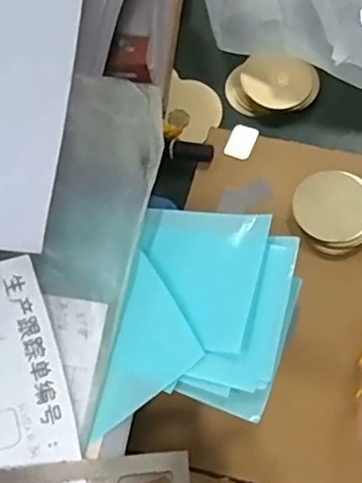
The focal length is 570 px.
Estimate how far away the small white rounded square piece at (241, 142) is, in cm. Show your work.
Opposite edges: (248, 126), (234, 158)
True span ≈ 3.0 cm
Span in pixels = √((248 − 234)² + (158 − 126)²) = 35 px
Distance from the camera = focal length × true span / span in pixels = 570 × 3.0 / 35 = 48.9 cm
